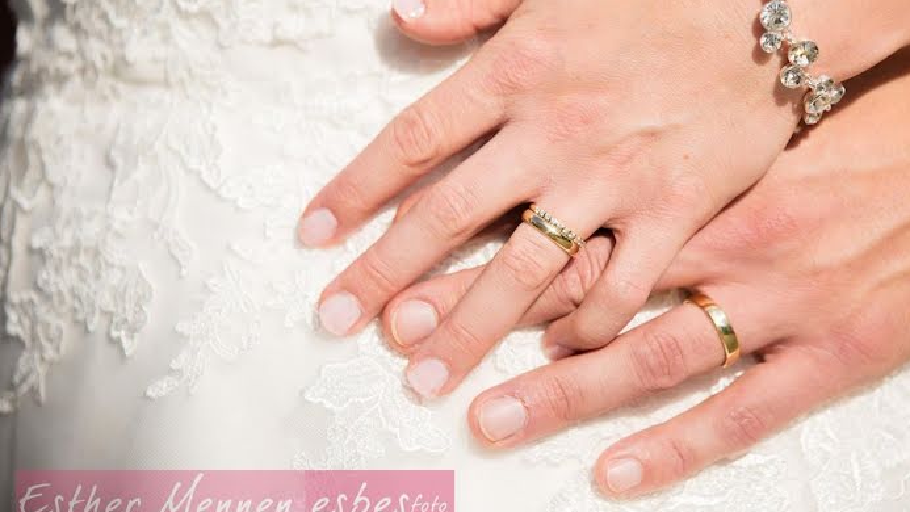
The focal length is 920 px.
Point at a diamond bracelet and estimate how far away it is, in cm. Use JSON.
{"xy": [783, 16], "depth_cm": 22.7}
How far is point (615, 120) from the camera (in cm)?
23.4
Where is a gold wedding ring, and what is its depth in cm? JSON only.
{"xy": [720, 326], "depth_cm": 23.8}
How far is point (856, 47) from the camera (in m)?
0.239
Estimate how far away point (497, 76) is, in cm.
23.8
